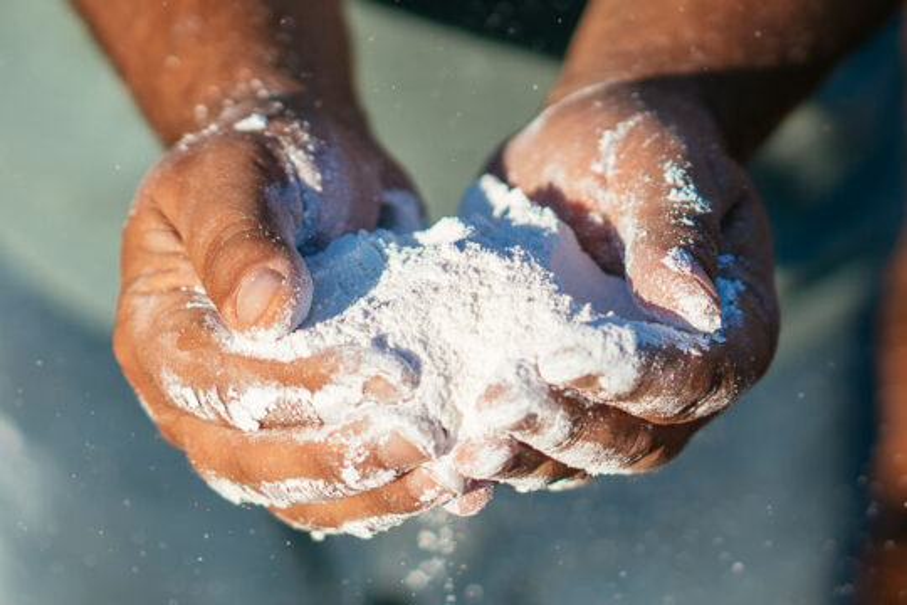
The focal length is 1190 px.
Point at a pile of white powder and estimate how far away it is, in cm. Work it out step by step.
Location: (469, 318)
Edges: (227, 338), (726, 303)
Span in the image = sqrt((726 - 227)**2 + (338 - 303)**2) = 500 px
True span ~ 14.5 cm
Distance from the camera = focal length * true span / span in the image = 1190 * 14.5 / 500 = 34.5 cm
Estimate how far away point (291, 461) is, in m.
0.340
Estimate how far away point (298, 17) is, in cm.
50.2
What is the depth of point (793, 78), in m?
0.500
